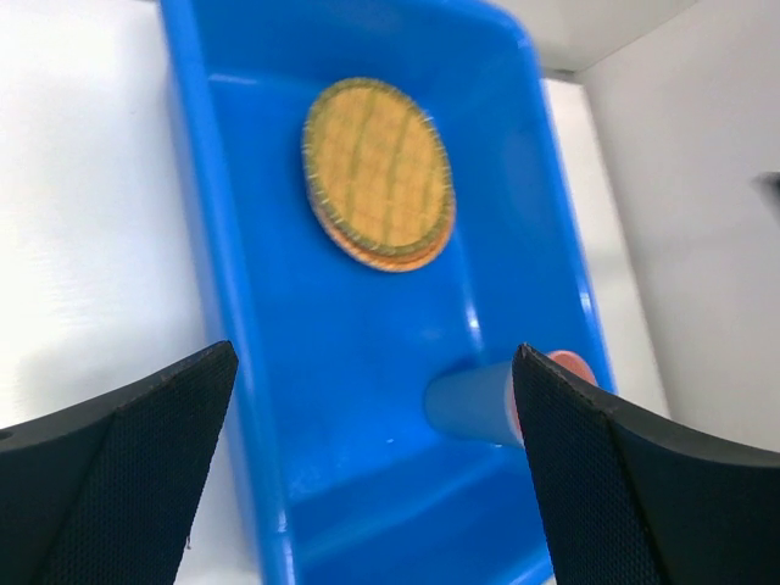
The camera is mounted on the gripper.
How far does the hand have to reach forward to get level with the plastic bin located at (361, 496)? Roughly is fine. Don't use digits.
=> Six centimetres
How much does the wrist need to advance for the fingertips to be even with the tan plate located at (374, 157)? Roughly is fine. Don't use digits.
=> Thirty-four centimetres
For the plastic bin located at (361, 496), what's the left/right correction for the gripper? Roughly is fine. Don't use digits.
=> Two centimetres left
